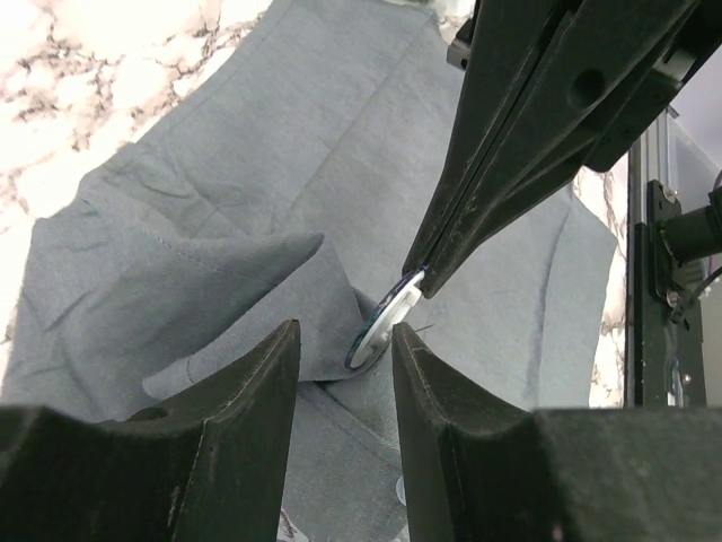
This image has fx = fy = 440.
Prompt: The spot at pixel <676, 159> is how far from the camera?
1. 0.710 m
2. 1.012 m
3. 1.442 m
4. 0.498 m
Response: 1. 0.710 m

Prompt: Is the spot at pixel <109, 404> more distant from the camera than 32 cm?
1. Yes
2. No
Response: 2. No

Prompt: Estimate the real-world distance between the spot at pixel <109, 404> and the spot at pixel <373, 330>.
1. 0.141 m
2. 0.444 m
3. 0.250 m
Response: 1. 0.141 m

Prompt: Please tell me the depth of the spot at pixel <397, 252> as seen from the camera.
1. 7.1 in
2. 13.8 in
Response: 2. 13.8 in

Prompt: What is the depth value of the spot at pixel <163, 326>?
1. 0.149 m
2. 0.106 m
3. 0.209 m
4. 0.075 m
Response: 3. 0.209 m

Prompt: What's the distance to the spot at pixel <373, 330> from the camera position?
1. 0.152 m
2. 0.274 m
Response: 1. 0.152 m

